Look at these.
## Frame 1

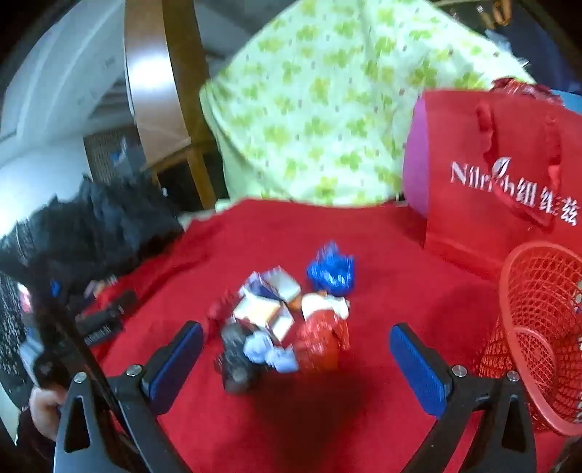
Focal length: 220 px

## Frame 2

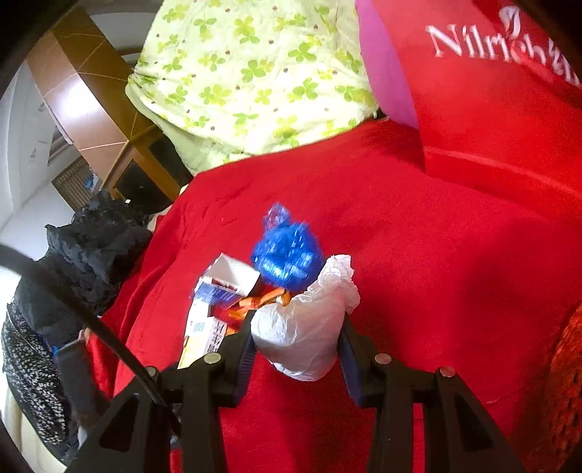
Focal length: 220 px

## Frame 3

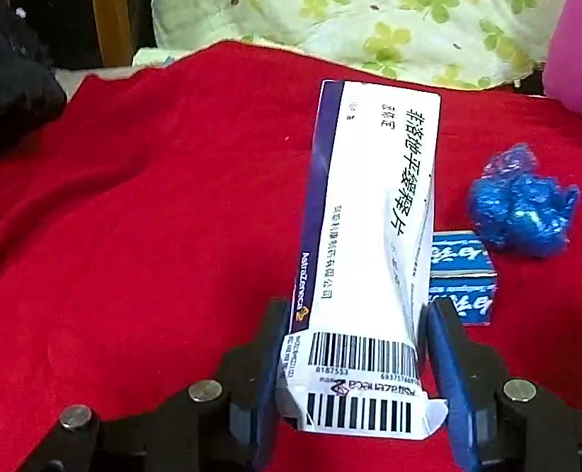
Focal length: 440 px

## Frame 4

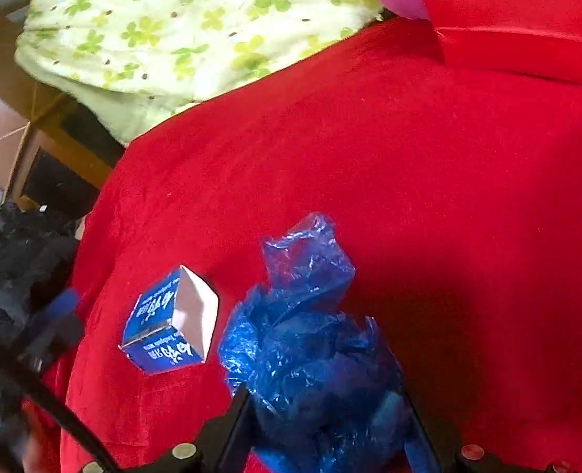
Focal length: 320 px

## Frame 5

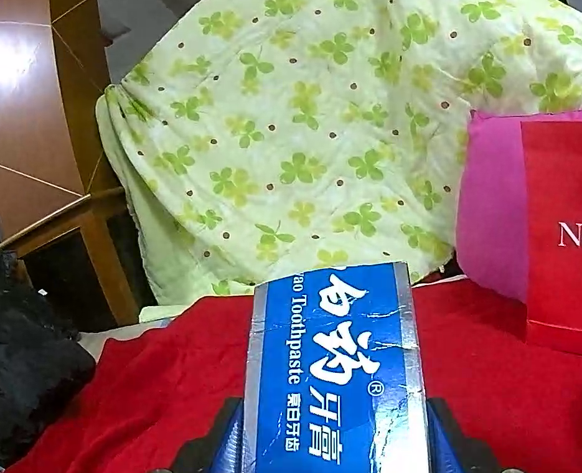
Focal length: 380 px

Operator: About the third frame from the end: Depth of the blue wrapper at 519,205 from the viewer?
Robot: 0.312 meters
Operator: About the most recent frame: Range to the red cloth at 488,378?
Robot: 0.444 meters
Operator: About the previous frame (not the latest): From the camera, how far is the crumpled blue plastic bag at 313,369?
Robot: 0.097 meters
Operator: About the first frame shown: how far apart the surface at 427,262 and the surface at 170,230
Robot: 0.846 meters
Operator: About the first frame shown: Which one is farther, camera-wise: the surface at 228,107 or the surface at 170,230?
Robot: the surface at 228,107
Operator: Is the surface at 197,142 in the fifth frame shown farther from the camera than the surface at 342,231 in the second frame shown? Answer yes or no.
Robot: yes
